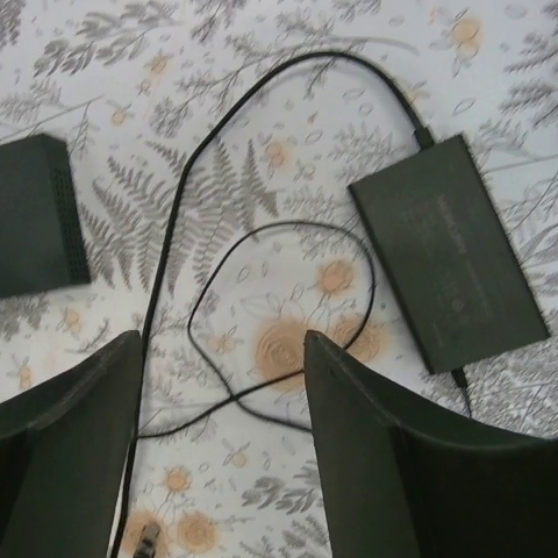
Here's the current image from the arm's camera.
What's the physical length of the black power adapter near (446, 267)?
~0.103 m.
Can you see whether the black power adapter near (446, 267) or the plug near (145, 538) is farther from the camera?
The plug.
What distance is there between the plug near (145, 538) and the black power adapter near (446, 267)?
~0.268 m.
